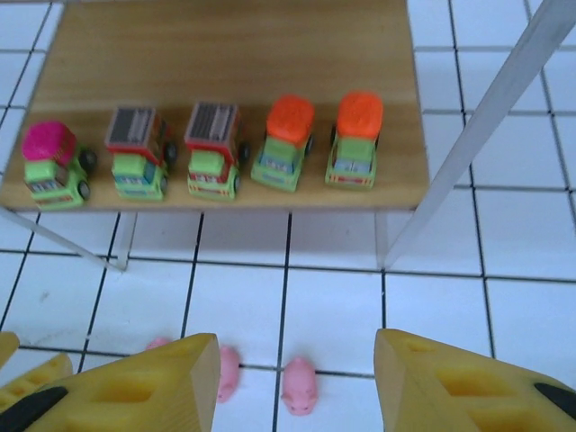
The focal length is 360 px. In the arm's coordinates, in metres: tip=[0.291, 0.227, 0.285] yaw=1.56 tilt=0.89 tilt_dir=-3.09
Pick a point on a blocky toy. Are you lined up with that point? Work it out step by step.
Blocky toy: pixel (58, 166)
Spot straight below the gripper: (317, 371)
Offset right in the picture ≈ -0.149 m
Offset up in the picture ≈ 0.114 m
Picture right, in the arm's axes = (cos(yaw), sin(yaw)) = (cos(1.56), sin(1.56)) = (0.011, 1.000)
Picture up, in the arm's axes = (-sin(yaw), cos(yaw)) = (-1.000, 0.011)
Move = offset right · picture right + offset up · picture up = -0.149 · (0.011, 1.000) + 0.114 · (-1.000, 0.011) = (-0.116, -0.148) m
New position = tip + move = (0.291, 0.227) + (-0.116, -0.148) = (0.175, 0.079) m
Length of the move = √((-0.116)² + (-0.148)²) = 0.188 m
Lined up (within 0.02 m)? 0.188 ≥ 0.02, so no
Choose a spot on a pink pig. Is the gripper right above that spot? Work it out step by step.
Pink pig: pixel (299, 389)
Spot straight below the gripper: (317, 371)
Offset right in the picture ≈ -0.016 m
Offset up in the picture ≈ -0.014 m
Picture right, in the arm's axes = (cos(yaw), sin(yaw)) = (cos(1.56), sin(1.56)) = (0.011, 1.000)
Picture up, in the arm's axes = (-sin(yaw), cos(yaw)) = (-1.000, 0.011)
Move = offset right · picture right + offset up · picture up = -0.016 · (0.011, 1.000) + (-0.014) · (-1.000, 0.011) = (0.014, -0.016) m
New position = tip + move = (0.291, 0.227) + (0.014, -0.016) = (0.305, 0.211) m
Length of the move = √(0.014² + (-0.016)²) = 0.021 m
Lined up (within 0.02 m)? 0.021 ≥ 0.02, so no
